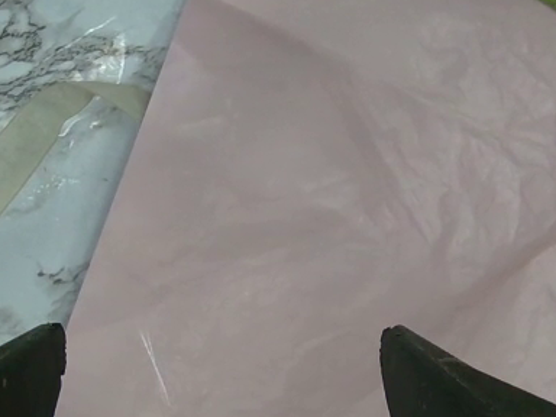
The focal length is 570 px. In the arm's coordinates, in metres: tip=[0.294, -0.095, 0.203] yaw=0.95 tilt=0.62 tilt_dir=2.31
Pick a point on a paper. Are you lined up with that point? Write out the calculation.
Paper: at (382, 142)
Going straight down, the gripper lands at: (185, 213)
Offset right in the picture ≈ 0.117 m
Offset up in the picture ≈ 0.039 m
Picture right, in the arm's axes = (cos(yaw), sin(yaw)) = (cos(0.95), sin(0.95)) = (0.582, 0.813)
Picture up, in the arm's axes = (-sin(yaw), cos(yaw)) = (-0.813, 0.582)
Move = offset right × picture right + offset up × picture up = 0.117 × (0.582, 0.813) + 0.039 × (-0.813, 0.582) = (0.036, 0.118) m
Target = tip + move = (0.294, -0.095) + (0.036, 0.118) = (0.330, 0.023) m
Length of the move = √(0.036² + 0.118²) = 0.123 m
Lined up (within 0.02 m)? 0.123 ≥ 0.02, so no
